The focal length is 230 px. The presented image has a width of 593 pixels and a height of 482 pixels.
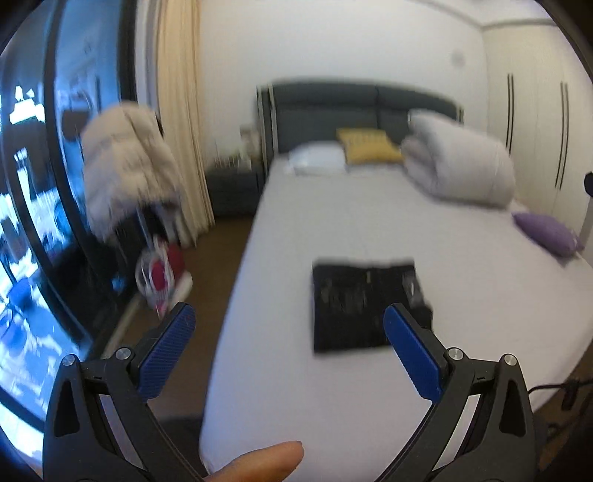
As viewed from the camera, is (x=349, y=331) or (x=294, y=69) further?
(x=294, y=69)

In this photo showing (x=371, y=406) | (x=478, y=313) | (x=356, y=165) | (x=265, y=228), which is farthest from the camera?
(x=356, y=165)

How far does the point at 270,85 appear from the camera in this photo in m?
1.654

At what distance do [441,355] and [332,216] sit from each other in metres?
0.923

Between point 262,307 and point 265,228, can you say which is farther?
point 265,228

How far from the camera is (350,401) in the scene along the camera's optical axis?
334 millimetres

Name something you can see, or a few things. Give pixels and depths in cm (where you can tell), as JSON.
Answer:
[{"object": "cream curtain", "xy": [182, 122], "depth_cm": 134.2}, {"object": "dark-framed window", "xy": [33, 207]}, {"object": "bed", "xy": [296, 370], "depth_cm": 40.3}, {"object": "beige puffy coat", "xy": [129, 174], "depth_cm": 75.1}, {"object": "black pants", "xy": [365, 307], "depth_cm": 48.9}]

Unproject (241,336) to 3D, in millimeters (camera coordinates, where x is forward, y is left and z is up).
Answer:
(481, 111, -212)

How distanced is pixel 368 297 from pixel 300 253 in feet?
0.962

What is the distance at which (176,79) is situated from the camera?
3.826 feet

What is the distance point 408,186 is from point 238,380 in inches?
55.40

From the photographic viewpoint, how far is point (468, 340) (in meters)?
0.387

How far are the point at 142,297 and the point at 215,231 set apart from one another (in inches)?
35.98

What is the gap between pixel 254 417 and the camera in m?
0.318

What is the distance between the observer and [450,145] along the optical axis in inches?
34.38

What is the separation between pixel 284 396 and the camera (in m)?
0.356

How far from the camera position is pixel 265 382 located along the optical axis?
38.1 centimetres

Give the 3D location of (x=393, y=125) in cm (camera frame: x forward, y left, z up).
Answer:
(172.1, -95.1, 108.7)
